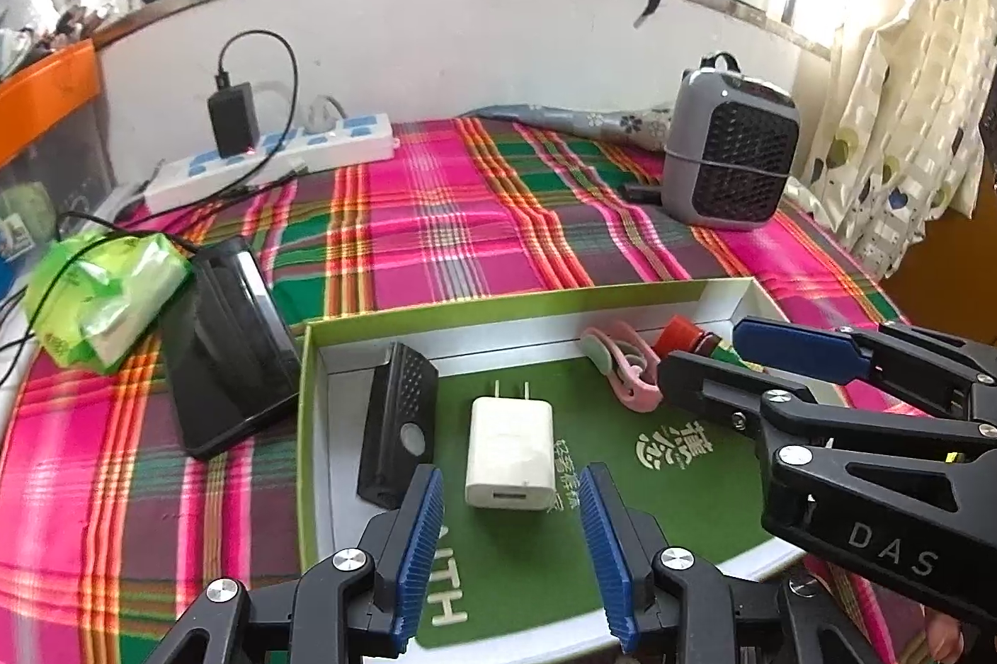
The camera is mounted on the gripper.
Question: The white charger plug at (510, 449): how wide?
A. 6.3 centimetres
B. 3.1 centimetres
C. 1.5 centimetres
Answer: B

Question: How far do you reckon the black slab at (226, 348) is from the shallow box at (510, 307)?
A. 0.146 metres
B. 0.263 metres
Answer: A

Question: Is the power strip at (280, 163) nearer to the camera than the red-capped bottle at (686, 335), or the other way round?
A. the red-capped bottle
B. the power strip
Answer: A

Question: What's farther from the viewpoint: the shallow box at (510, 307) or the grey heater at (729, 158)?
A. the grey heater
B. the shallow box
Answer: A

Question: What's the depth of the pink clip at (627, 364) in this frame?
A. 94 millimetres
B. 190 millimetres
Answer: B

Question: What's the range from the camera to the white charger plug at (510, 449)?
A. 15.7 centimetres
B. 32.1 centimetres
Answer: A

